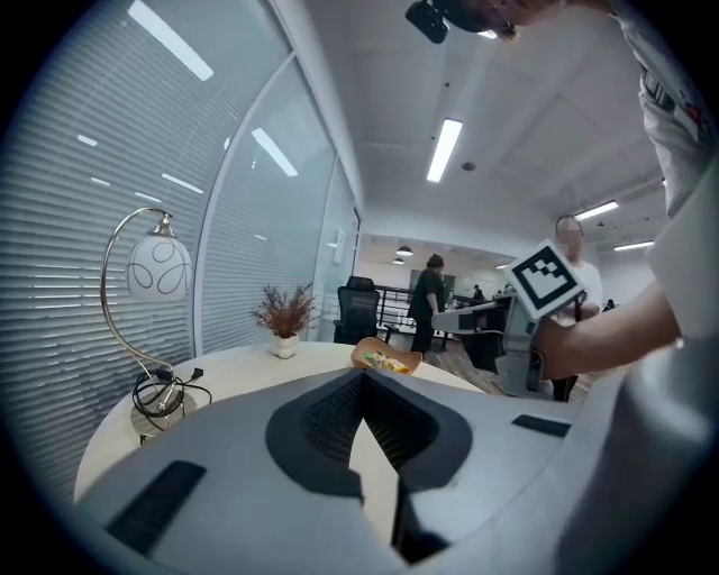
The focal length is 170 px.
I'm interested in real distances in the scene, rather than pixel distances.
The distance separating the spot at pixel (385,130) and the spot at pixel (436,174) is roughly 1.04 m.
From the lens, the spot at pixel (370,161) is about 2.69 m away.
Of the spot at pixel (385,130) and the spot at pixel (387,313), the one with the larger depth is the spot at pixel (387,313).
